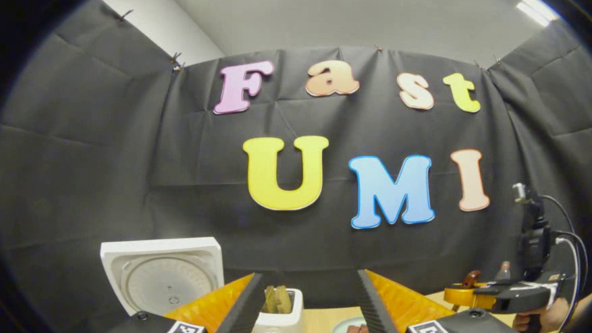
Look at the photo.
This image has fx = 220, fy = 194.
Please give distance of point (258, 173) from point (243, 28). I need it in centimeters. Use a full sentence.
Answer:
From point (258, 173) to point (243, 28) it is 221.1 cm.
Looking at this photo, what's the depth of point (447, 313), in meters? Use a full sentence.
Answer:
The distance from the camera to point (447, 313) is 0.061 m.
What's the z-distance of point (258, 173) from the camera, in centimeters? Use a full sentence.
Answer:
From where the picture was taken, point (258, 173) is about 88.3 cm away.
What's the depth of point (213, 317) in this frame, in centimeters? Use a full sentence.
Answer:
From the lens, point (213, 317) is about 7.9 cm away.
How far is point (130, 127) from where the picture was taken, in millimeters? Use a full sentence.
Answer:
In camera coordinates, point (130, 127) has a depth of 792 mm.
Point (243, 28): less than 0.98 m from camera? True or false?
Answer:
False.
